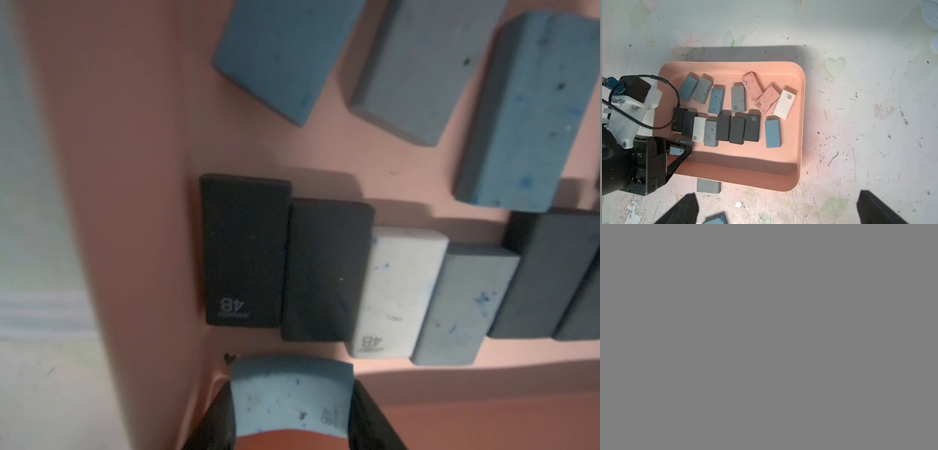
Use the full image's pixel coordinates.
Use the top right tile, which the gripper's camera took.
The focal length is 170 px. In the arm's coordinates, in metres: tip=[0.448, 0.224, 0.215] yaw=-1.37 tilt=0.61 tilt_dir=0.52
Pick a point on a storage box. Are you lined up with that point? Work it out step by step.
Storage box: at (744, 166)
Going straight down, the gripper lands at: (797, 148)
Gap right in the image ≈ -0.098 m
Gap up in the image ≈ -0.035 m
Image right, in the arm's axes = (cos(yaw), sin(yaw)) = (cos(-1.37), sin(-1.37)) = (0.199, -0.980)
Image up, in the arm's axes = (-sin(yaw), cos(yaw)) = (0.980, 0.199)
Move = gap right × image right + gap up × image up = -0.098 × (0.199, -0.980) + (-0.035) × (0.980, 0.199) = (-0.054, 0.089) m
Target = tip + move = (0.448, 0.224) + (-0.054, 0.089) = (0.394, 0.313) m
Distance to move = √((-0.054)² + 0.089²) = 0.104 m
Lined up (within 0.02 m)? 0.104 ≥ 0.02, so no
